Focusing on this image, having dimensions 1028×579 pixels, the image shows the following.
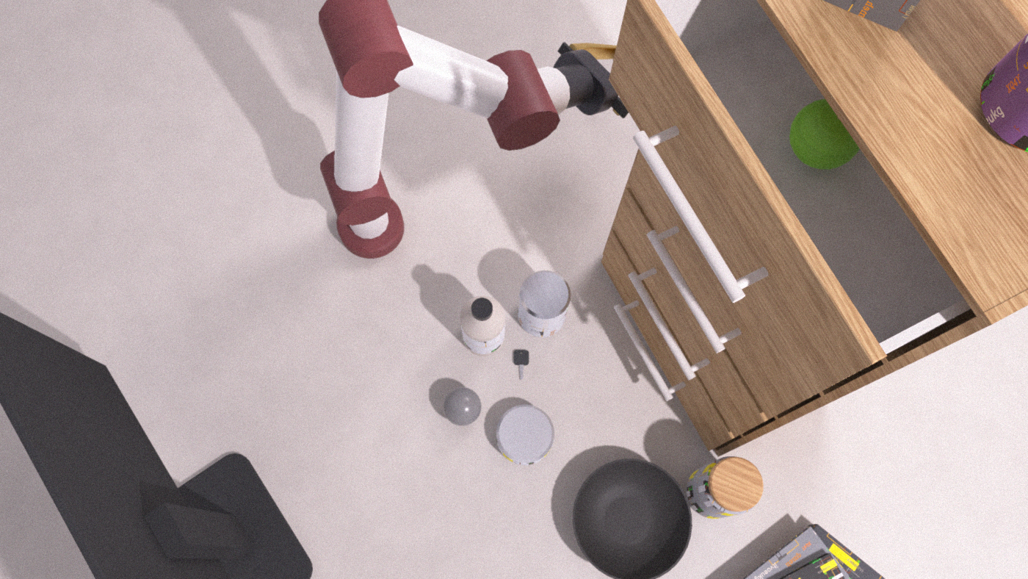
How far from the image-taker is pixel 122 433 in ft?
3.475

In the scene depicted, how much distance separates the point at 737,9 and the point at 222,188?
36.25 inches

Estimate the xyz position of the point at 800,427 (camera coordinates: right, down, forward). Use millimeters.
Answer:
(431, 208, 1266)

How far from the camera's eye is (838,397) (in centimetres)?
80.6

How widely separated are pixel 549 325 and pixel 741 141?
0.654 meters

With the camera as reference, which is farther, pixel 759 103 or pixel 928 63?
pixel 759 103

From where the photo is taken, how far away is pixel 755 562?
47.40 inches

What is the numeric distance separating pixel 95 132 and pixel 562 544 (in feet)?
3.306

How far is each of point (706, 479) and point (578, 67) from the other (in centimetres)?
56.5

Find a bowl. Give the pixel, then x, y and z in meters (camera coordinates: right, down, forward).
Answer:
[632,519], at (0.172, 0.333, 1.215)

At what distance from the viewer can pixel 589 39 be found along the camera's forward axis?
4.825ft

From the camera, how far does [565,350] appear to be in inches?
51.01

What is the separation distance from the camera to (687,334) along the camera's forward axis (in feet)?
3.603

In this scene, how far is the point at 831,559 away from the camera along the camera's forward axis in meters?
1.148

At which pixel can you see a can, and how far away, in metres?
[543, 303], 1.203 metres

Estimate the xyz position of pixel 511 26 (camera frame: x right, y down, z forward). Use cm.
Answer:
(-0.5, -46.3, 147.6)

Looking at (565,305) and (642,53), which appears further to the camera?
(565,305)

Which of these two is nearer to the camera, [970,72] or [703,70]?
[970,72]

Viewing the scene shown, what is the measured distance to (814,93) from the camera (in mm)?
772
